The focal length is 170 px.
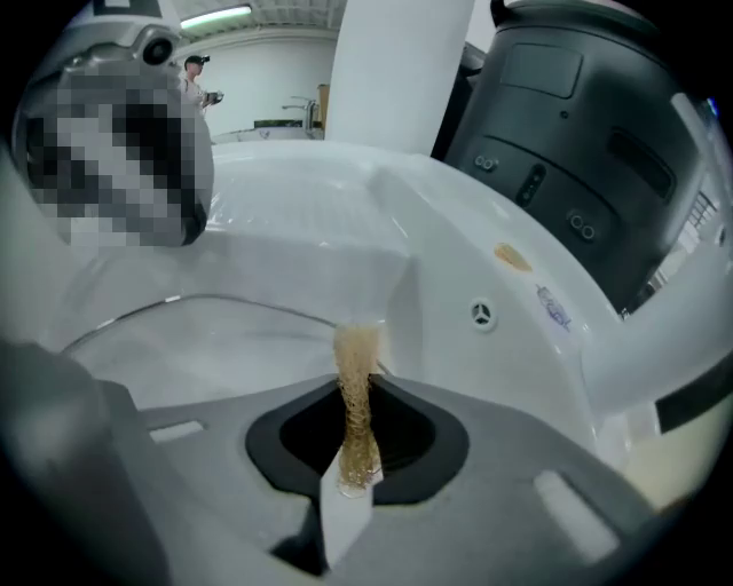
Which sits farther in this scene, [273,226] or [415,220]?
[415,220]

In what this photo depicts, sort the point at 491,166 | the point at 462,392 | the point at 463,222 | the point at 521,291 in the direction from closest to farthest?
the point at 521,291 → the point at 462,392 → the point at 463,222 → the point at 491,166

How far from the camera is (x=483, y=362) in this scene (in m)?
0.111

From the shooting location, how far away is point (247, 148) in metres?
0.215

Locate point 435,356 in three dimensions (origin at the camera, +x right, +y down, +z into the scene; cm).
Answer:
(7.3, 6.8, 15.6)

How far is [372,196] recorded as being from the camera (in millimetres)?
268

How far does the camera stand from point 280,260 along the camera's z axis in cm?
15.9

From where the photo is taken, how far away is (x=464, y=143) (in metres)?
0.306

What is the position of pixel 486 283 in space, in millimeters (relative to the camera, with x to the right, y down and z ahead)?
(97, -4, 117)

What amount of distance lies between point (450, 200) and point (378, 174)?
0.144m

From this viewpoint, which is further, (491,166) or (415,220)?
(491,166)

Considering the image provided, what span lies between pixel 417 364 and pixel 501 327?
3.95 inches

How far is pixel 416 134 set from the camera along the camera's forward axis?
1.006 feet

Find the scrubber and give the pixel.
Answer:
[357, 343]

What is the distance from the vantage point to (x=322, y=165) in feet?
0.831

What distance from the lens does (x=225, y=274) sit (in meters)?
0.151

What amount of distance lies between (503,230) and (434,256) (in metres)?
0.086

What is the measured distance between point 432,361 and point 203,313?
0.259m
